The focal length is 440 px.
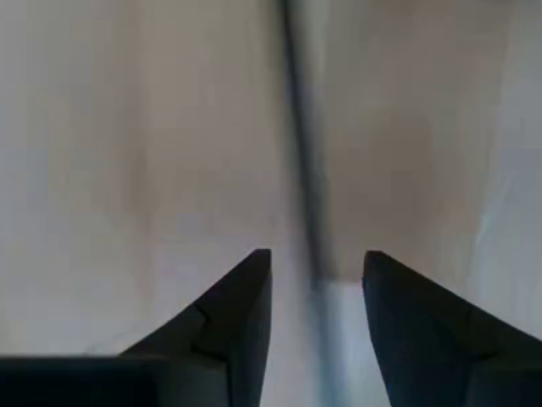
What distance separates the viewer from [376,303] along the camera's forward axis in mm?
94

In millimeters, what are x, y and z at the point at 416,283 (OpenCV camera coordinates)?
(28, 15, 83)

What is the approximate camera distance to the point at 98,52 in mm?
112

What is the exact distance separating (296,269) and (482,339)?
0.072 meters

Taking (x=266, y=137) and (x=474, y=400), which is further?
(x=266, y=137)

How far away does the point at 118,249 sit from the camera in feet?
0.423

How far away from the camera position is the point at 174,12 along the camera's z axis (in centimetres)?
10.9

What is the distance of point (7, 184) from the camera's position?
12.3 centimetres

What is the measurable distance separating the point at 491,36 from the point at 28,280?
14.8cm

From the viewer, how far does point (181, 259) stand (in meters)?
0.130

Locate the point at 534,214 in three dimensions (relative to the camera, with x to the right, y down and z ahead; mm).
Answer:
(78, 3, 125)

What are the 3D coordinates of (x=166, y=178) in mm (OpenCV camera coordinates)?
(-29, -7, 122)

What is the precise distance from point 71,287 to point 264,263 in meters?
0.071

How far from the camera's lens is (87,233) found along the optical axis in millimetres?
127

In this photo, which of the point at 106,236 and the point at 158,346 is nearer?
the point at 158,346

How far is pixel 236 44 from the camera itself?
4.39 inches

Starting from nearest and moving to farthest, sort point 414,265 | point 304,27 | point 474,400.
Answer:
point 474,400 < point 304,27 < point 414,265

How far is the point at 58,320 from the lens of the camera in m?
0.136

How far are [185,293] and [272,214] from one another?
0.120 ft

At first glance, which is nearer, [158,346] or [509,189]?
[158,346]

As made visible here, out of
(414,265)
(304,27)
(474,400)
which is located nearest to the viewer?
(474,400)

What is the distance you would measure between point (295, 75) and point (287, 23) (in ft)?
0.043

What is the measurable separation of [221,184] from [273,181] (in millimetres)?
15
